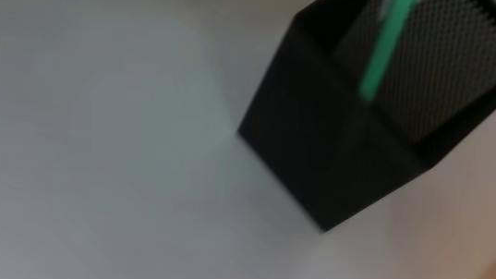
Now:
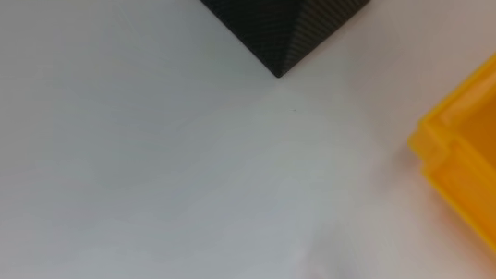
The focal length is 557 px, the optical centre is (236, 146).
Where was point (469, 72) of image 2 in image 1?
out of view
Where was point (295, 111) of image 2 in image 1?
[340, 268]
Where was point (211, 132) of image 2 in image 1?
out of view
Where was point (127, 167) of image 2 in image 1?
out of view
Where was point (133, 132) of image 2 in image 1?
out of view
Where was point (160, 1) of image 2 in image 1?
[208, 145]
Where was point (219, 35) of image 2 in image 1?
[266, 183]
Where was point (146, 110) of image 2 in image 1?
[193, 261]
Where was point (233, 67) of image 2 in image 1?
[280, 218]
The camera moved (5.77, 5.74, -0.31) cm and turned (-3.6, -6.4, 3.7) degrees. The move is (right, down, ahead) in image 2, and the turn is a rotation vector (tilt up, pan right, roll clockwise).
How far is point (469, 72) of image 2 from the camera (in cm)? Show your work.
Same point in image 1: out of view, so can't triangulate
Depth ~ 29.4 cm
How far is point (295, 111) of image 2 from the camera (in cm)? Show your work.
Same point in image 1: (340, 268)
Lens distortion: small
Without the rotation = (340, 268) rotated by (3.6, 6.4, -3.7) degrees = (411, 226)
Shift in x = 411 - 295 = 116 px
Pixels from centre = 411 - 236 = 175 px
Depth = (focal length * move right - pixels from centre * move ahead) / shift = (557 * 5.77 - 175 * (-0.31)) / 116 = (3213.89 - (-54.25)) / 116 = 3268.14 / 116 = 28.2 cm
